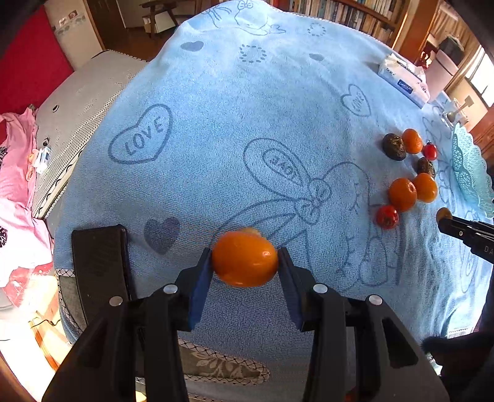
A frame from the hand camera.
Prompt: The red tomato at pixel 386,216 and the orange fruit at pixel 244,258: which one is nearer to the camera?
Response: orange fruit

